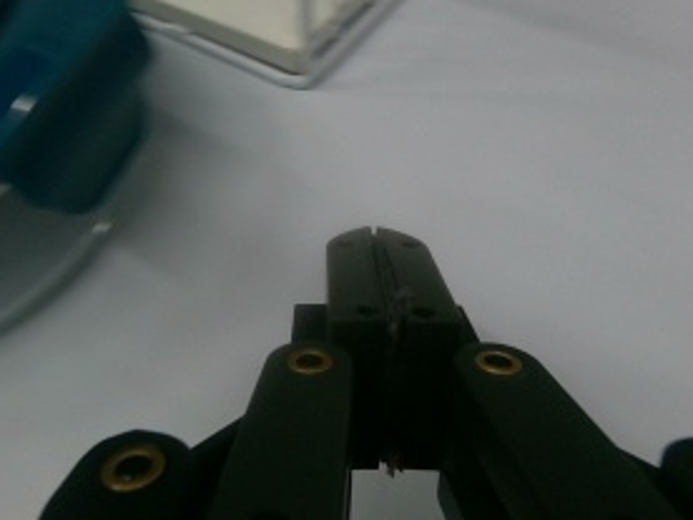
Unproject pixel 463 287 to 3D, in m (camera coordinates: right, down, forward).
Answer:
(0.032, 0.008, 0.154)

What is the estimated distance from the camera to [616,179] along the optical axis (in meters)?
0.17

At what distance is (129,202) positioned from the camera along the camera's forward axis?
168mm

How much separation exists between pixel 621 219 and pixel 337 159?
0.09m

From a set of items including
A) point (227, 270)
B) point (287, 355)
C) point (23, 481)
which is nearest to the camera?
point (287, 355)

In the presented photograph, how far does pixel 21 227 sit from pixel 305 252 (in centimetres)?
8.7

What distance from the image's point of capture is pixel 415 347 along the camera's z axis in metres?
0.08

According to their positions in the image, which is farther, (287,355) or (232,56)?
(232,56)

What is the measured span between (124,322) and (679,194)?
0.17 meters

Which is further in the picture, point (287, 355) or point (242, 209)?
point (242, 209)

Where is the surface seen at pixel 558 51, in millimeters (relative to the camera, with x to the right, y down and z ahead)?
(79, -78, 207)

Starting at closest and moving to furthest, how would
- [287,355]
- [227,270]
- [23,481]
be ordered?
[287,355]
[23,481]
[227,270]

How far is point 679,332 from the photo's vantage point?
148mm

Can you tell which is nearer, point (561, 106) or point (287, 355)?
point (287, 355)

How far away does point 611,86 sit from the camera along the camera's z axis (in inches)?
7.76

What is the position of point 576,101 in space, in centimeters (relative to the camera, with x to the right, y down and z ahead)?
(8.0, -5.5, 19.3)

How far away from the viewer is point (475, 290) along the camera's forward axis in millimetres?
153

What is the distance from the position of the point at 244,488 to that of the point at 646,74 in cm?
21.0

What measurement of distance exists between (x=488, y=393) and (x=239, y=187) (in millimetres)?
122

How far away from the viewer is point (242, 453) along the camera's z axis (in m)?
0.06

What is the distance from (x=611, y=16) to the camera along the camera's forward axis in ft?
0.72

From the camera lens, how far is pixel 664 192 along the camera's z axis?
0.17m

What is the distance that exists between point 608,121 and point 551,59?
0.114ft
